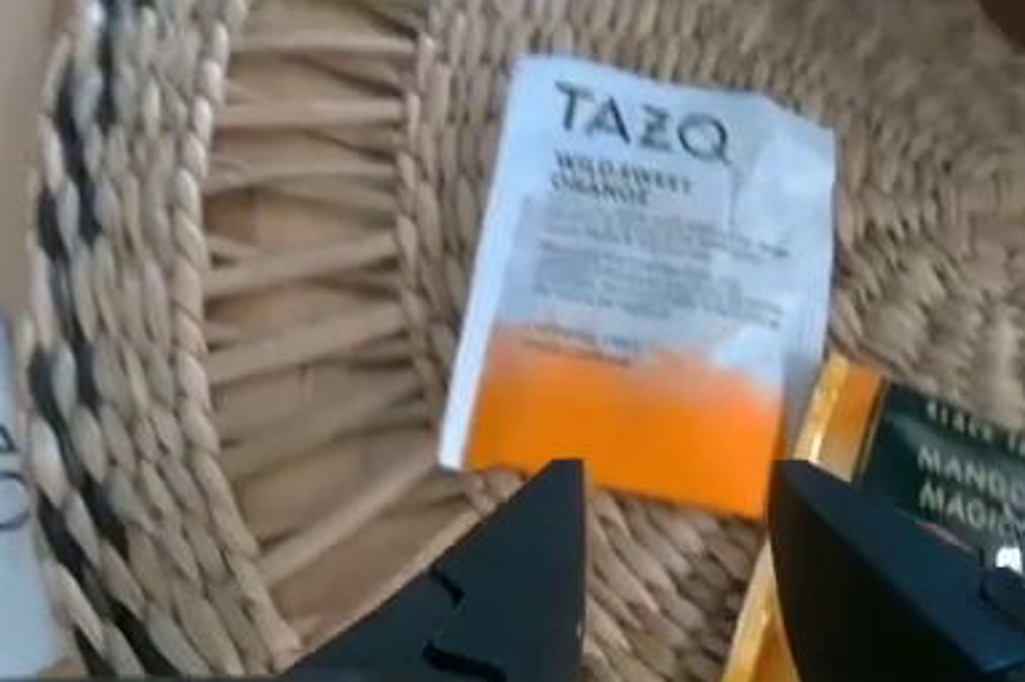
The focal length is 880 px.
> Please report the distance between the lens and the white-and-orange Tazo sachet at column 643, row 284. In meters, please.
0.157 m
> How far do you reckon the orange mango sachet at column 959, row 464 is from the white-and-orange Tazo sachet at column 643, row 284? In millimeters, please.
65 mm
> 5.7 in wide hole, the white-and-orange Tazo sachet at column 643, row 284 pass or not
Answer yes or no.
yes
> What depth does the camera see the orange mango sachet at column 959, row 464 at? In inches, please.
6.1 in
